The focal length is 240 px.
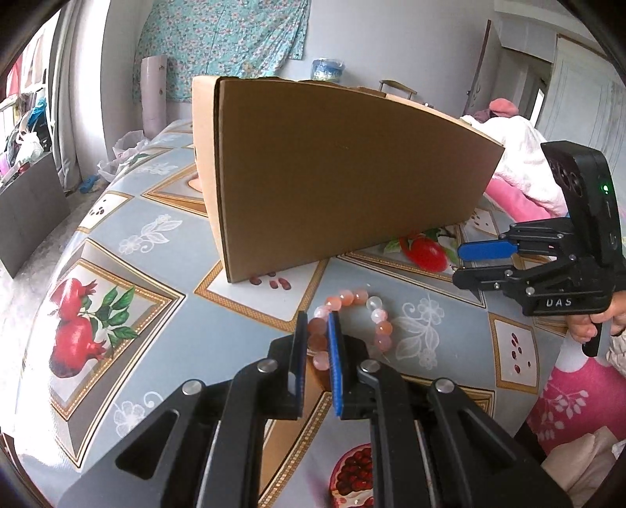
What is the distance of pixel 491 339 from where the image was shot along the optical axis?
136 millimetres

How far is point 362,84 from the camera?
169.2 centimetres

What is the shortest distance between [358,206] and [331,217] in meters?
0.019

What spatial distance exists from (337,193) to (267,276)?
6.7cm

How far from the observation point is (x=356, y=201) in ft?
0.458

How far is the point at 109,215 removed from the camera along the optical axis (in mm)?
167

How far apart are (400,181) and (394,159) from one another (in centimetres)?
2.0

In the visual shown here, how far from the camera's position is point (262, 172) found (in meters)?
0.099

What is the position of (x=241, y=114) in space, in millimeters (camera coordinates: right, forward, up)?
(-27, 76, 57)

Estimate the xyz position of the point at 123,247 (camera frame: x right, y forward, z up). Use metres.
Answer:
(-0.147, 0.145, 0.012)

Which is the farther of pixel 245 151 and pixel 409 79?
pixel 409 79

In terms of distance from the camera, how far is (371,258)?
179 millimetres

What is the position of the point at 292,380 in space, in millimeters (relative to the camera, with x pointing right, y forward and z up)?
(-7, 76, -40)

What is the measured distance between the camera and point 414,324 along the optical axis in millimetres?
140

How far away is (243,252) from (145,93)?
186.1cm

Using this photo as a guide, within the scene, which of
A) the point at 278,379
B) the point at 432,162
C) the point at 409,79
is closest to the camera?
the point at 278,379

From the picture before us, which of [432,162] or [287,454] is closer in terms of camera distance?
[287,454]

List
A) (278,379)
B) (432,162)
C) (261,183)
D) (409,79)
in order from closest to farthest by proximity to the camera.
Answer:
(278,379)
(261,183)
(432,162)
(409,79)

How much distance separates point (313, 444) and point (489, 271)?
166 mm

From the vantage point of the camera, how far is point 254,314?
130 mm

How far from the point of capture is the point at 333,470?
0.077 m

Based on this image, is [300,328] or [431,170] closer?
[300,328]

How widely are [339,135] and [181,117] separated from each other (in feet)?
6.867
